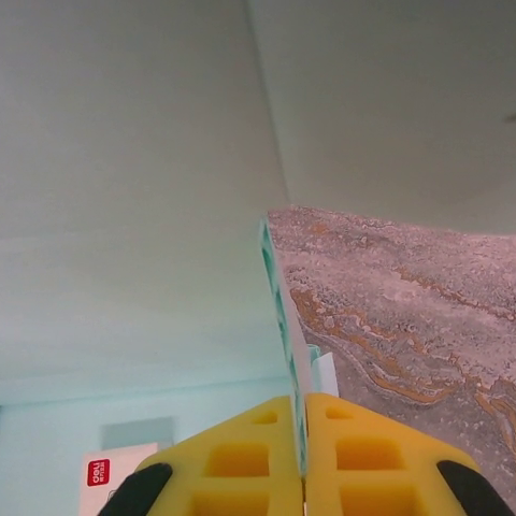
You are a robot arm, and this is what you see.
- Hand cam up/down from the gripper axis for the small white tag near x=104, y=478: down
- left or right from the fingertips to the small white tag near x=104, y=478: left
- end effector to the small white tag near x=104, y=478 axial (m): 0.042
